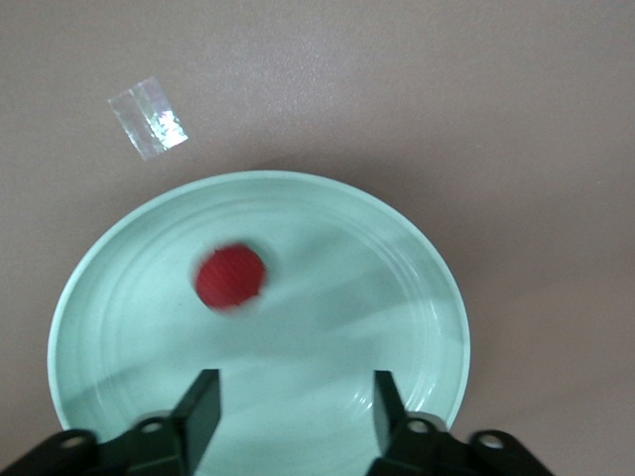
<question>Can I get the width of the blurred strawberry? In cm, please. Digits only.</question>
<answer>3.2</answer>
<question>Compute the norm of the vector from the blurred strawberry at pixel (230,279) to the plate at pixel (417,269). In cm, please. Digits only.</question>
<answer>8.9</answer>
